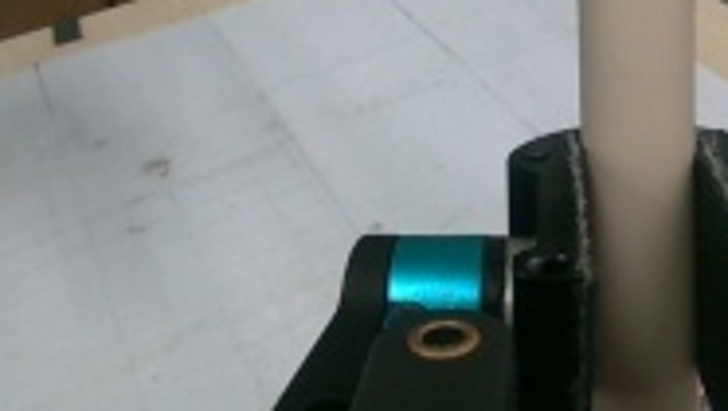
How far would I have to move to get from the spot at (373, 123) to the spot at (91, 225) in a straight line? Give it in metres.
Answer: around 0.169 metres
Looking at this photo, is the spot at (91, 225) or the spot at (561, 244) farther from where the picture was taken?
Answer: the spot at (91, 225)
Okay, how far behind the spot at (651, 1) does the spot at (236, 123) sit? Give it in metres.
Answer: around 0.488 metres
